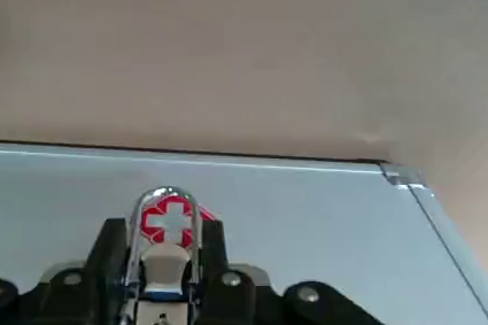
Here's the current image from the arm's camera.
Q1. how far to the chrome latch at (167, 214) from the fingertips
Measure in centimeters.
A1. 2.6 cm

